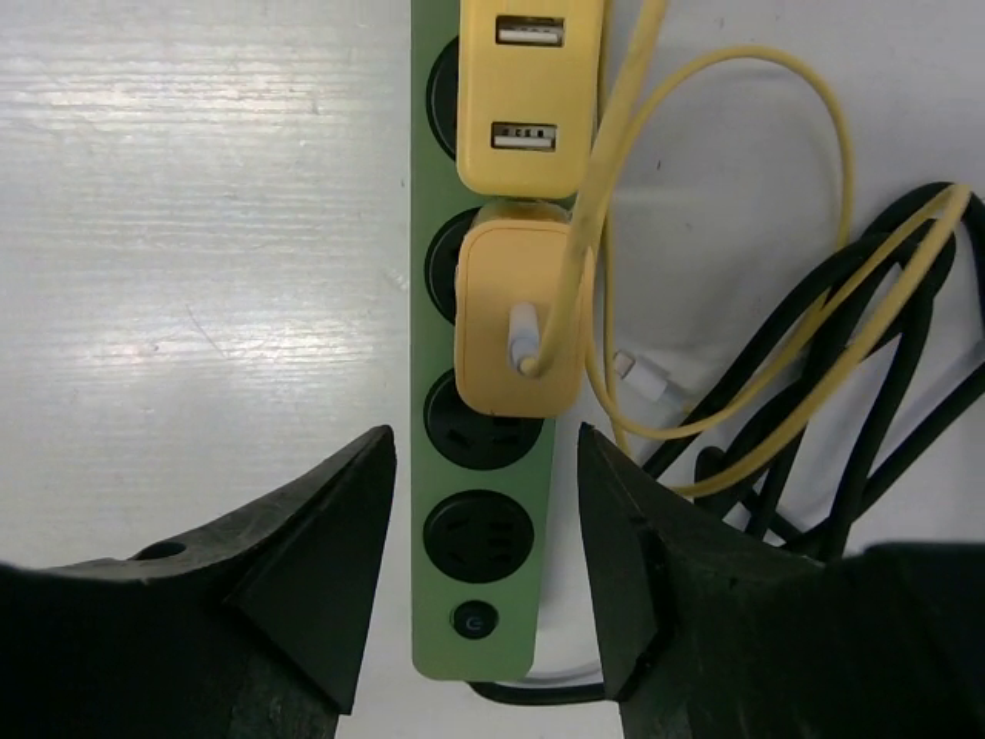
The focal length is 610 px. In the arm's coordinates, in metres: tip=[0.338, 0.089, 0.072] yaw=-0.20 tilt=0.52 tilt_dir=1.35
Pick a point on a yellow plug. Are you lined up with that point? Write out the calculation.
Yellow plug: at (528, 53)
Spot straight below the gripper: (489, 354)
Offset right in the picture ≈ 0.010 m
Offset up in the picture ≈ 0.085 m
Picture right, in the arm's axes = (cos(yaw), sin(yaw)) = (cos(-0.20), sin(-0.20)) = (0.980, -0.199)
Picture up, in the arm's axes = (-sin(yaw), cos(yaw)) = (0.199, 0.980)
Move = offset right × picture right + offset up × picture up = 0.010 × (0.980, -0.199) + 0.085 × (0.199, 0.980) = (0.027, 0.081) m
New position = tip + move = (0.338, 0.089) + (0.027, 0.081) = (0.365, 0.170) m
Distance to move = √(0.027² + 0.081²) = 0.085 m
Lined up (within 0.02 m)? 0.085 ≥ 0.02, so no
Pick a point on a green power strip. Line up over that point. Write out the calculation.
Green power strip: at (473, 615)
Spot straight below the gripper: (489, 354)
Offset right in the picture ≈ -0.006 m
Offset up in the picture ≈ -0.087 m
Picture right, in the arm's axes = (cos(yaw), sin(yaw)) = (cos(-0.20), sin(-0.20)) = (0.980, -0.199)
Picture up, in the arm's axes = (-sin(yaw), cos(yaw)) = (0.199, 0.980)
Move = offset right × picture right + offset up × picture up = -0.006 × (0.980, -0.199) + (-0.087) × (0.199, 0.980) = (-0.023, -0.084) m
New position = tip + move = (0.338, 0.089) + (-0.023, -0.084) = (0.315, 0.005) m
Distance to move = √((-0.023)² + (-0.084)²) = 0.087 m
Lined up before the move (within 0.02 m)? 0.087 ≥ 0.02, so no
